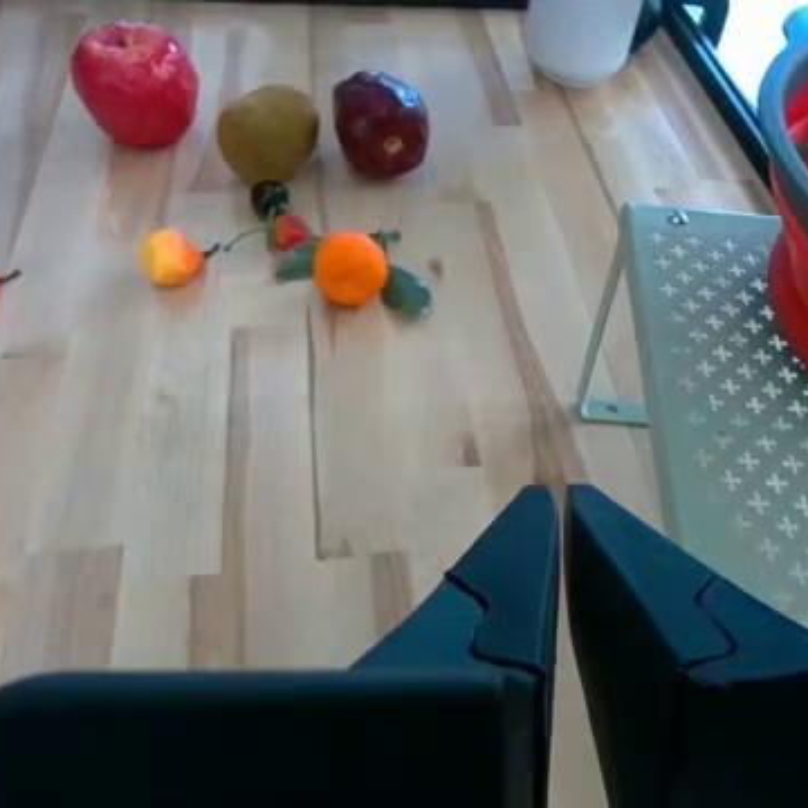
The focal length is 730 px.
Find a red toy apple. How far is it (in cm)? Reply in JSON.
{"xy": [133, 70], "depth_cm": 47.5}
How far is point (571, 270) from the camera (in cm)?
49.2
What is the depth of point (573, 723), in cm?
31.5
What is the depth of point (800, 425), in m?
0.254
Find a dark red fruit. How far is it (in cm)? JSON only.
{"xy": [382, 115], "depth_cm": 48.6}
